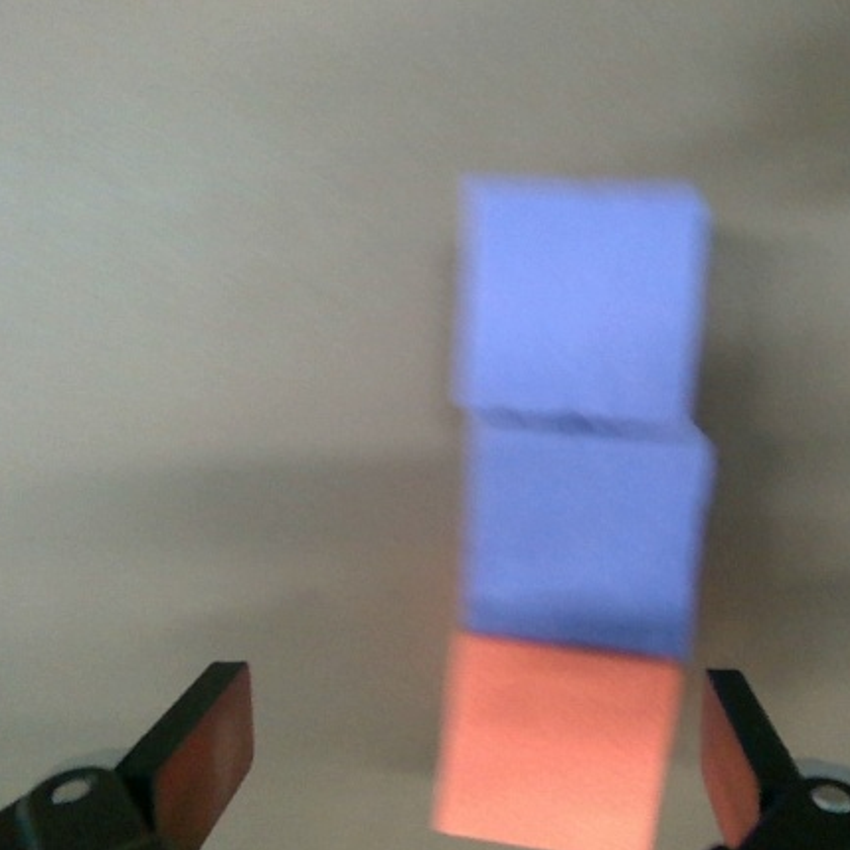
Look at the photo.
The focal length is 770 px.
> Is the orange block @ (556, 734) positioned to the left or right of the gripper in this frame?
It's right for the orange block @ (556, 734).
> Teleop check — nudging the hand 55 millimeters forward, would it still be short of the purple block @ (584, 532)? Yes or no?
no
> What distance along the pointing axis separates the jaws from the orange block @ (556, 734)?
Approx. 47 millimeters.
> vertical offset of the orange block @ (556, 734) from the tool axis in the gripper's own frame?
Should be 31 millimeters down.
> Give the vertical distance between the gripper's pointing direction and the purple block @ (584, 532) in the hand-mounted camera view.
The purple block @ (584, 532) is 28 millimeters up.
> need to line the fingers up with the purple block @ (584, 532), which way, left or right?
My answer: right.
